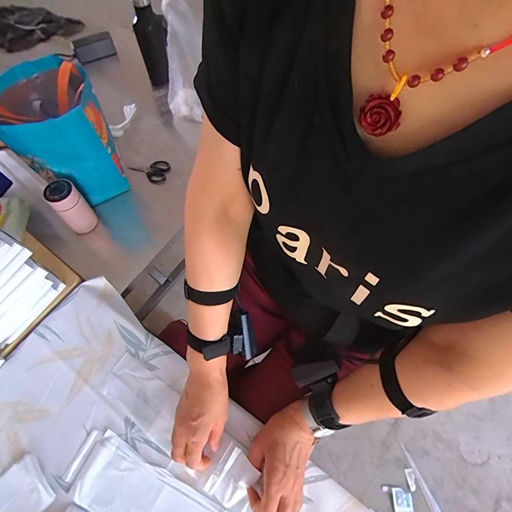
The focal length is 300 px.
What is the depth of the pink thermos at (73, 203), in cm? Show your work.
Edges: (51, 182), (91, 231)
Real size parallel to the image plane ≈ 14.2 cm
Size in pixels = √((91 − 51)² + (231 − 182)²) = 63 px
Depth = focal length × real size ÷ size in pixels = 300 × 14.2 ÷ 63 = 67.6 cm
